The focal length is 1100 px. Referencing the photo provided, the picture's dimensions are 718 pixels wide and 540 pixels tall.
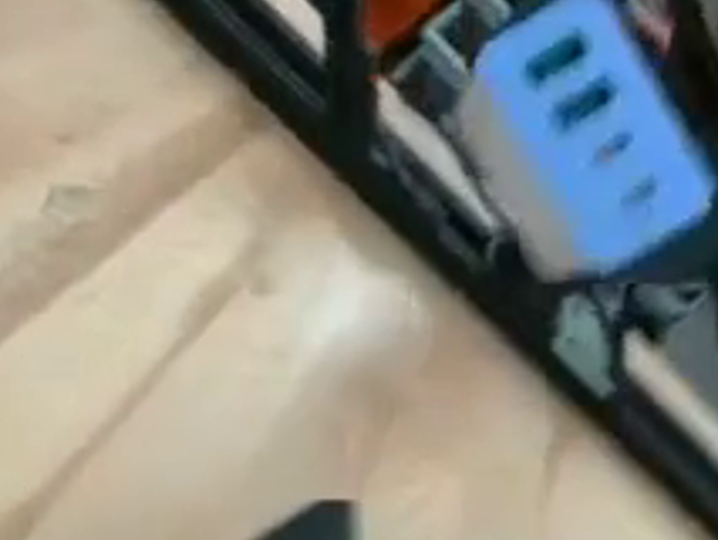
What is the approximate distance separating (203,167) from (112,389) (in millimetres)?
175

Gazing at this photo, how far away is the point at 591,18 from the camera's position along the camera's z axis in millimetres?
193

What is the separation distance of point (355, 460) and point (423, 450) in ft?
0.168

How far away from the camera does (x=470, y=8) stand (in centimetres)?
225.2

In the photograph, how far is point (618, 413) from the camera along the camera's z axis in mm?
657

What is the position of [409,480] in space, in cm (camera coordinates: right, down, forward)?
(2.3, 9.4, 48.2)

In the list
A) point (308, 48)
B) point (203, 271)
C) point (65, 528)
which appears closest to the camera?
point (65, 528)

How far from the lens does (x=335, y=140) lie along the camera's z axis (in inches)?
25.12

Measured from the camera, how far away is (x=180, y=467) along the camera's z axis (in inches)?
15.32

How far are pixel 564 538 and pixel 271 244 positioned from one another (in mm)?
208

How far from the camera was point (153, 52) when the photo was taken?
588 mm

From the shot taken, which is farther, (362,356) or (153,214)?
(362,356)

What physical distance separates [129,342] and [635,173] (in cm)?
27.0

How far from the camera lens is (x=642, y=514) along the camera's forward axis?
625 mm

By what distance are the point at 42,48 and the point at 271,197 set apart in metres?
0.127

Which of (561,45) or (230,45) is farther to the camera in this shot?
(230,45)

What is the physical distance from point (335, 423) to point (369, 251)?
0.155 meters

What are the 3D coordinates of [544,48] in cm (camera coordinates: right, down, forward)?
(3.3, -3.8, 19.3)

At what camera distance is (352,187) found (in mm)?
642

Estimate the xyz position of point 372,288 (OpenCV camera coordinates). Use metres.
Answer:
(0.009, 0.010, 0.579)

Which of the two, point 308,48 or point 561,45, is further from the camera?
point 308,48

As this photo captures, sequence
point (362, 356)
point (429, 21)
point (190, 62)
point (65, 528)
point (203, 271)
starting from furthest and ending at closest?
point (429, 21) > point (190, 62) > point (362, 356) > point (203, 271) > point (65, 528)

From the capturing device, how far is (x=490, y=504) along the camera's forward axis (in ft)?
1.695
